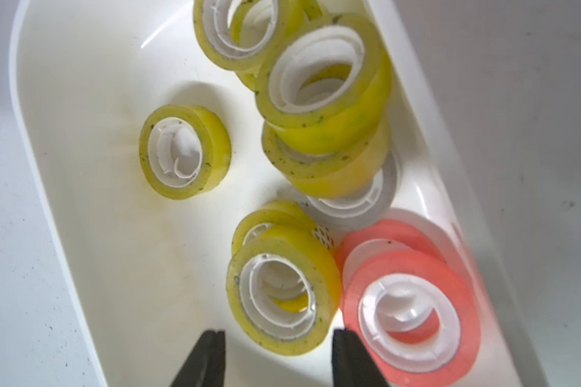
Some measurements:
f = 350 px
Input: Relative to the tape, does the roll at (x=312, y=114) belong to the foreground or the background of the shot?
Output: the foreground
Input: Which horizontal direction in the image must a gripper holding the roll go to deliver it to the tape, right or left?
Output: left
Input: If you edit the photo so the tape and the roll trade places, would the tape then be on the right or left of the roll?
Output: right
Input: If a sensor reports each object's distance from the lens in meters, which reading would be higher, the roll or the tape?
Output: the tape
